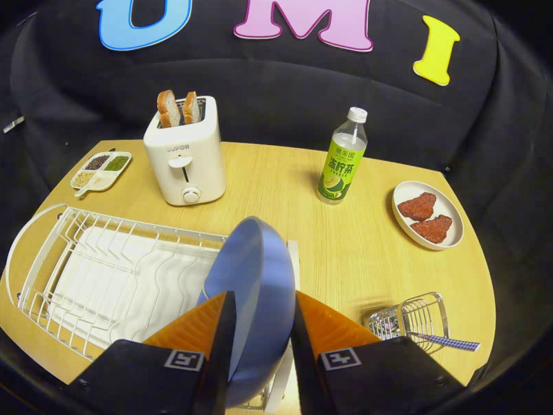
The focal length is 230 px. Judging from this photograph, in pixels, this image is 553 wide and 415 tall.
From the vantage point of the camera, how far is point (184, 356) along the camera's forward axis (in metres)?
0.061

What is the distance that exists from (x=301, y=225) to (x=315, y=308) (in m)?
0.291

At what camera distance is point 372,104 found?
20.89 inches

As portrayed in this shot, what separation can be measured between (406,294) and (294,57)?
613 millimetres

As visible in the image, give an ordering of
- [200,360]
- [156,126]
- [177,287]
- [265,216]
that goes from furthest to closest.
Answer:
[265,216] → [156,126] → [177,287] → [200,360]

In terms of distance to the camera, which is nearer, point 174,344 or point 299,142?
point 174,344

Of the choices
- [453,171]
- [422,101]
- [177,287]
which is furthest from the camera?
[453,171]

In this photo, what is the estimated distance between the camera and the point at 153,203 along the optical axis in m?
0.401

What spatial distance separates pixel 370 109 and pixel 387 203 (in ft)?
1.045

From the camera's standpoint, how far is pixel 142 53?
14.03 inches

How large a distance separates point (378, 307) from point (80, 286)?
0.496 meters

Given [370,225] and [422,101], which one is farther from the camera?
[422,101]

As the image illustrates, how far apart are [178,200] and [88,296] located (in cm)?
26.3

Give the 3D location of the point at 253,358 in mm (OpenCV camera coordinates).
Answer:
(-10, 84, 86)

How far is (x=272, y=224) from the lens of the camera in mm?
401

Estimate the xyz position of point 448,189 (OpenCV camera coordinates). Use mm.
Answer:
(508, -59, 523)

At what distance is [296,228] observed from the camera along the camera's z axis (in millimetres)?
399

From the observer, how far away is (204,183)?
0.367 m

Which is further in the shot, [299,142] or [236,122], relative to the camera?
[299,142]

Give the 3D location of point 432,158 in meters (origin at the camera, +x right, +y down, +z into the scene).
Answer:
(0.600, -0.213, 0.696)

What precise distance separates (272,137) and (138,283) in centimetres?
53.0

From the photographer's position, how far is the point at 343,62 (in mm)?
431

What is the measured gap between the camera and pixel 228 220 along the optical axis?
394mm
